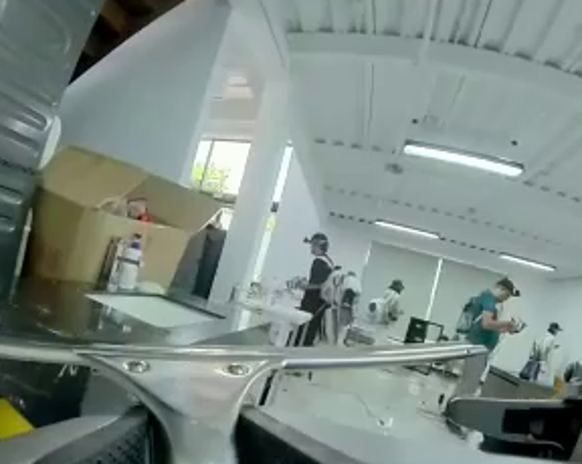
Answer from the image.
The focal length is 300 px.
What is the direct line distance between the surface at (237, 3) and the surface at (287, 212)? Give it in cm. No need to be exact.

300cm.

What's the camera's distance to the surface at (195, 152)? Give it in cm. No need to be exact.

179cm.

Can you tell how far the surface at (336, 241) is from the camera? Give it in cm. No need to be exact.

536cm.

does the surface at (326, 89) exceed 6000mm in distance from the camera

No.

